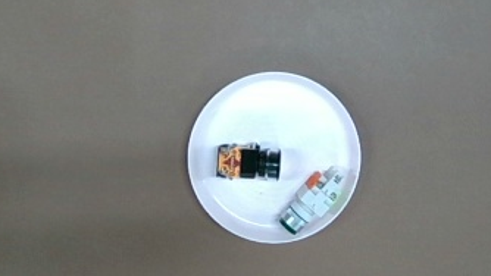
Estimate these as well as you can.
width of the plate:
18.6 cm.
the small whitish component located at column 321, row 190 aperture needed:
3.6 cm.
